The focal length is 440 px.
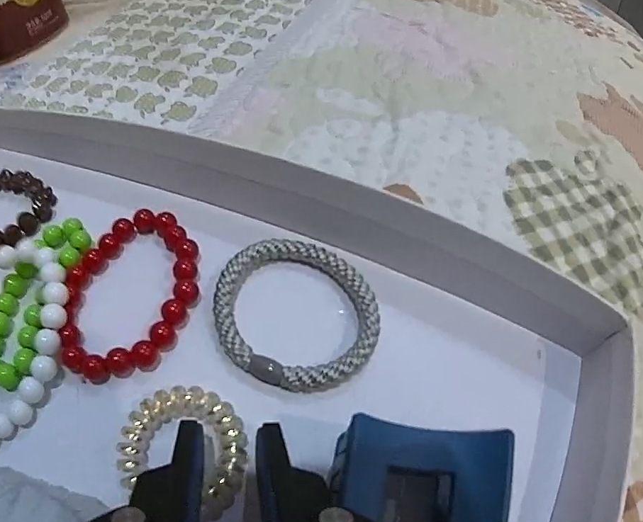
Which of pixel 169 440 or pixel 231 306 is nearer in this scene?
pixel 169 440

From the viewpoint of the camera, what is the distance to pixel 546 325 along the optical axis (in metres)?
0.15

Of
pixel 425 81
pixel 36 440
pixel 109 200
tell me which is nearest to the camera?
pixel 36 440

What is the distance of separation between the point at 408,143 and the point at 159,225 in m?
0.13

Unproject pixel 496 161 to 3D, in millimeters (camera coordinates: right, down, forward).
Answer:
(97, -56, 220)

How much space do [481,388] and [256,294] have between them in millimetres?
90

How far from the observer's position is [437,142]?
222 millimetres

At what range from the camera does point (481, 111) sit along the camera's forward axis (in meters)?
0.25

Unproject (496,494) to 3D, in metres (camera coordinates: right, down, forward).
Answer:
(0.049, 0.057, 0.095)

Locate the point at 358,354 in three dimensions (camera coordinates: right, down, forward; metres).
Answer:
(0.013, 0.031, 0.142)

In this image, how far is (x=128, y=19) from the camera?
0.31 meters

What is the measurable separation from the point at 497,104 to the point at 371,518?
250mm

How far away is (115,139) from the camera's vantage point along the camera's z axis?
17.3cm

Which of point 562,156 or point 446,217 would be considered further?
point 562,156

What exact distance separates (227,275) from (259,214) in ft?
0.11

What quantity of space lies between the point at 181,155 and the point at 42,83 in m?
0.19

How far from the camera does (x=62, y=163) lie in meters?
0.19

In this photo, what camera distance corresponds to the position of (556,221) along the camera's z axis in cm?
20.0

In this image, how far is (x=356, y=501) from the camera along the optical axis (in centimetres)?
9.6

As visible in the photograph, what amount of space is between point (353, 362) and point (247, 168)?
82 millimetres

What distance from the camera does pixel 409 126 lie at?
8.95 inches

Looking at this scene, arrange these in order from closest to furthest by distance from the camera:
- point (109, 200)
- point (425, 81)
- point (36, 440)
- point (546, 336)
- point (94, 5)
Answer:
point (36, 440) < point (546, 336) < point (109, 200) < point (425, 81) < point (94, 5)

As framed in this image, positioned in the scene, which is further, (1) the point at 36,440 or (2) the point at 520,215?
(2) the point at 520,215
